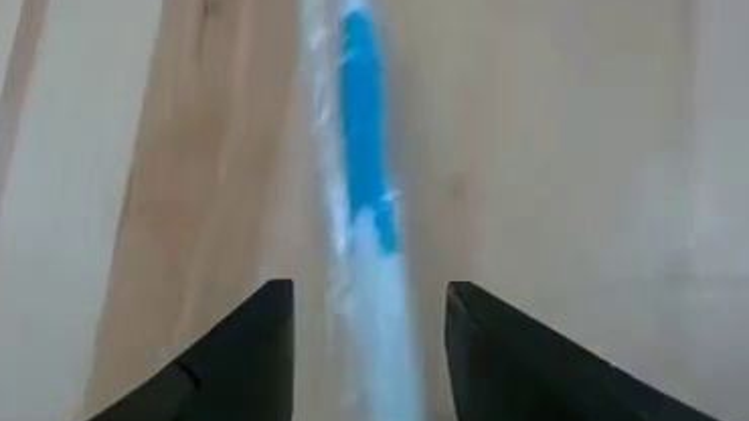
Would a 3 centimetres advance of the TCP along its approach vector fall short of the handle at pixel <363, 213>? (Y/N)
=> Y.
